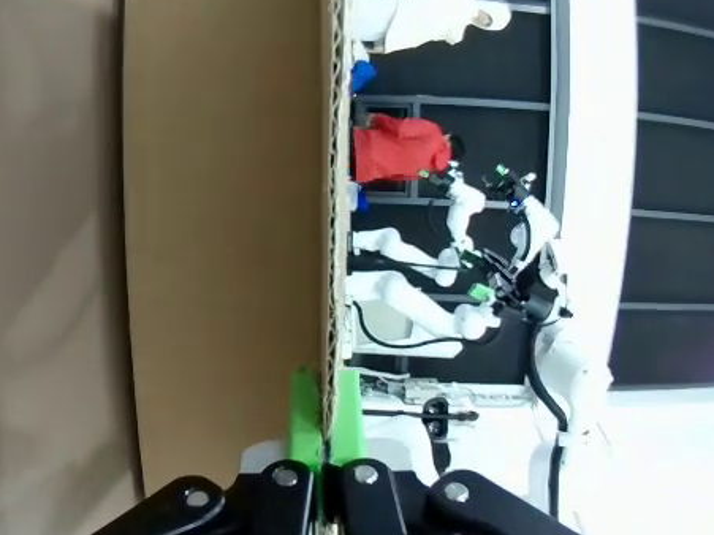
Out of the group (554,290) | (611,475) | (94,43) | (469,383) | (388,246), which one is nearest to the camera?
(94,43)

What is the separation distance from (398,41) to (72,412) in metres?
3.082

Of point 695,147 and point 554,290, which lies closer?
point 554,290

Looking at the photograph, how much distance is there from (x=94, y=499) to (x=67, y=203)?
13.6cm

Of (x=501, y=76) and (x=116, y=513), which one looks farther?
(x=501, y=76)

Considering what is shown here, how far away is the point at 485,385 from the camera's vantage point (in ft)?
17.407

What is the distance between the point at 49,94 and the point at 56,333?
93 millimetres

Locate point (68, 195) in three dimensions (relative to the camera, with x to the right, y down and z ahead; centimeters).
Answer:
(-11.5, -2.9, 20.8)

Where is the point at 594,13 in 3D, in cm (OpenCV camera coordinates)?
(198.8, -204.7, 411.9)

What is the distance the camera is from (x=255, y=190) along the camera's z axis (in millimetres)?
223

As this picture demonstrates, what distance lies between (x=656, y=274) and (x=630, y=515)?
2141mm

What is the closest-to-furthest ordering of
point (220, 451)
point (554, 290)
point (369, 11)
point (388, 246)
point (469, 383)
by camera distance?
point (220, 451)
point (554, 290)
point (369, 11)
point (388, 246)
point (469, 383)

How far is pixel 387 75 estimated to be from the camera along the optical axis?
4435 millimetres

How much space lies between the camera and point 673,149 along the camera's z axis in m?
4.482

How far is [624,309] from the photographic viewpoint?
4875 millimetres

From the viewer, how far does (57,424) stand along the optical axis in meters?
0.202

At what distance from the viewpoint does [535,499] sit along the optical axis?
40.68 inches

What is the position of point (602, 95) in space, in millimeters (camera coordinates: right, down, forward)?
(2045, -1387, 4299)

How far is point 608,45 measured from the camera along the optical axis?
4188mm

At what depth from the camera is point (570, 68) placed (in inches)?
166.90

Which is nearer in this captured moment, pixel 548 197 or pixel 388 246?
pixel 388 246

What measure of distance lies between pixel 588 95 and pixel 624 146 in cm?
53.8

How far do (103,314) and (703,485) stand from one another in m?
5.224
